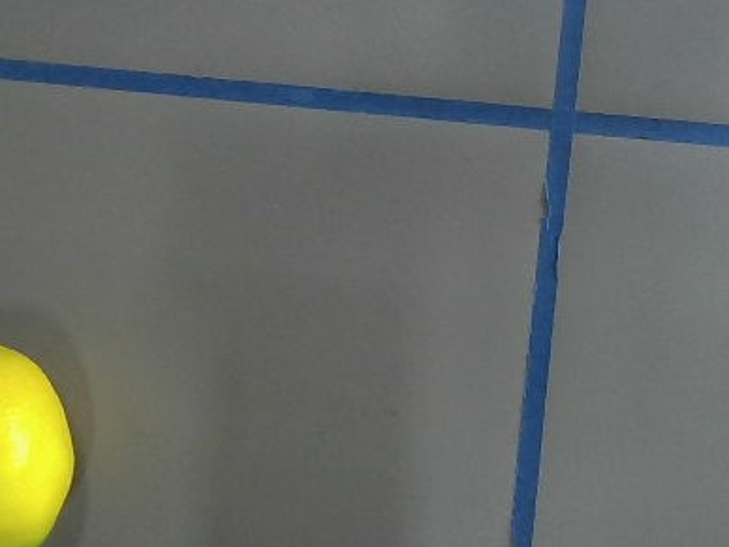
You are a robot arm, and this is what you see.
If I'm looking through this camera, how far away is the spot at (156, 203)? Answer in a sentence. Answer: The spot at (156, 203) appears at a camera distance of 412 millimeters.
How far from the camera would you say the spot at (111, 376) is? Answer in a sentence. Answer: The distance between the lens and the spot at (111, 376) is 416 millimeters.
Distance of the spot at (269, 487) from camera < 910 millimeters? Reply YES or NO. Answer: YES.
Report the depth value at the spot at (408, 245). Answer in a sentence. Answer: Relative to the camera, the spot at (408, 245) sits at a depth of 395 millimeters.
